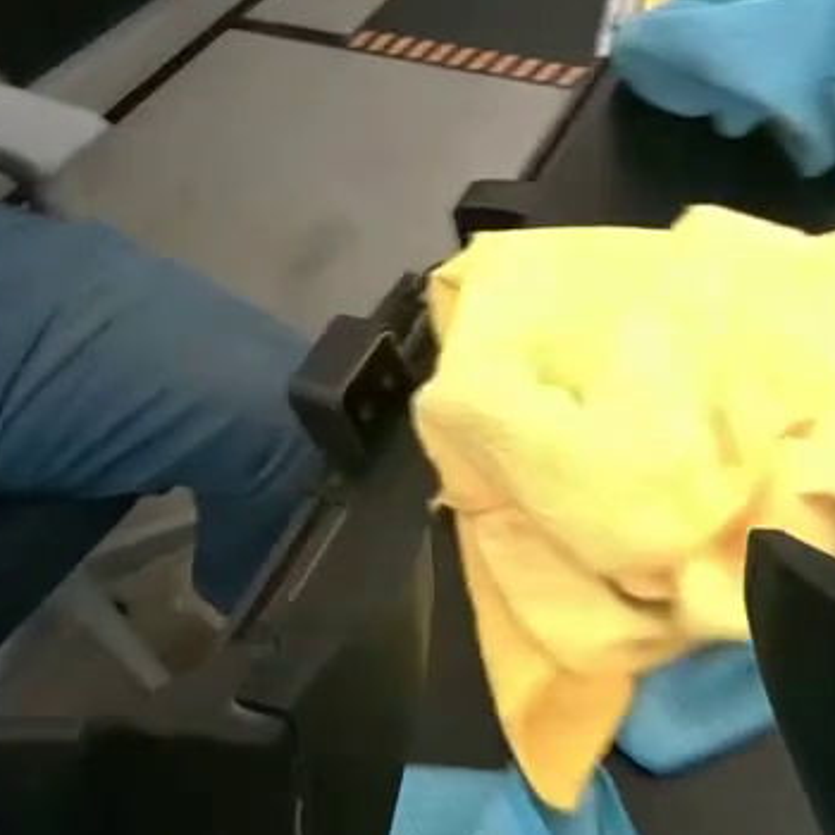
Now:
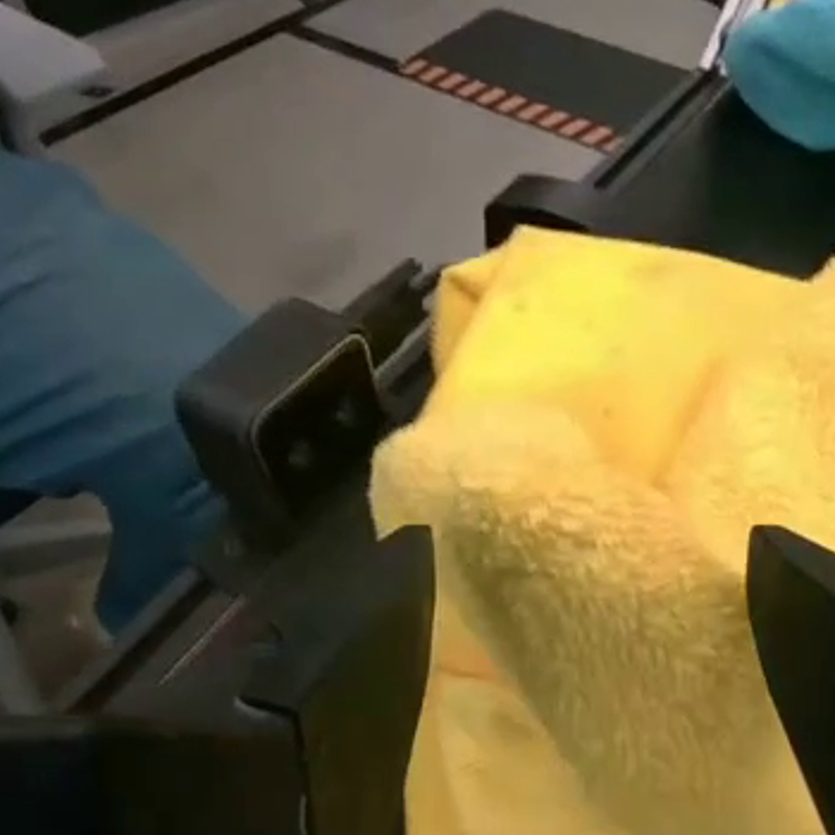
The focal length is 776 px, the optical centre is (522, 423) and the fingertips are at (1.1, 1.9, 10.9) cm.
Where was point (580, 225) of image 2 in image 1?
[521, 217]
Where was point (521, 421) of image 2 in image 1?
[495, 364]
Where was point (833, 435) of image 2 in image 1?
[681, 341]
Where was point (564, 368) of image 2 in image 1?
[520, 325]
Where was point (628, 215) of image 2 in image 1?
[556, 198]
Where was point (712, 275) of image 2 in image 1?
[615, 241]
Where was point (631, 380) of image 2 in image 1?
[562, 328]
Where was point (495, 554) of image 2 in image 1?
[487, 439]
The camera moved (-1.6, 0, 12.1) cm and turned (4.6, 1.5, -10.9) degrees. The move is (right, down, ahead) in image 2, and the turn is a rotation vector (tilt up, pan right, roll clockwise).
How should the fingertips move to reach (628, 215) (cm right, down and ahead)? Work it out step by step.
Match in image 1: (556, 198)
Lens distortion: small
Corrected for the turn = (556, 198) rotated by (-4.6, -1.5, 10.9) degrees = (571, 272)
Shift in x = 571 − 628 = -57 px
Pixels from centre = 571 − 522 = 49 px
Depth = (focal length × move right − pixels from centre × move ahead) / shift = (776 × (-1.6) − 49 × 12.1) / (-57) = (-1241.6 − 592.9) / (-57) = -1834.5 / (-57) = 32.2 cm
Right of the camera = (x − centre x) × depth / focal length = (628 − 522) × 32.2 / 776 = 4.4 cm
Down from the camera = (y − centre y) × depth / focal length = (215 − 423) × 32.2 / 776 = -8.6 cm
From the fingertips = (right, down, depth) − fingertips = (4.4, -8.6, 32.2) − (1.1, 1.9, 10.9) = (3.3, -10.5, 21.3) cm
Between the fingers? no
